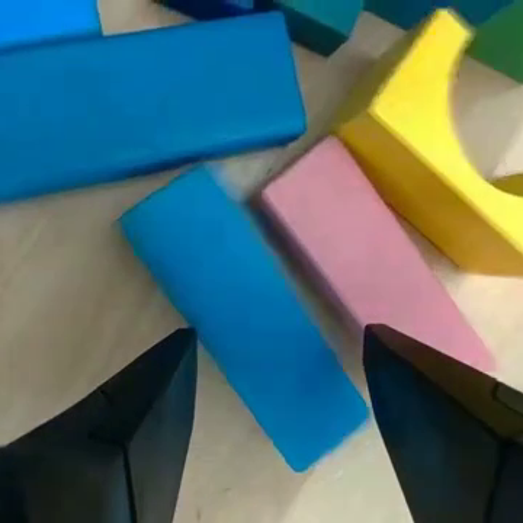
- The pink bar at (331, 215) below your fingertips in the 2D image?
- no
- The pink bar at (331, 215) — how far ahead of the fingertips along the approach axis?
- about 1.0 cm
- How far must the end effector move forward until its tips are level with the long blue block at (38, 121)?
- about 0.7 cm
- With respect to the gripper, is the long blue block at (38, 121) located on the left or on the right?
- left
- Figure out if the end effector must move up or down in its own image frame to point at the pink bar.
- up
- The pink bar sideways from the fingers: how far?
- right: 1.3 cm
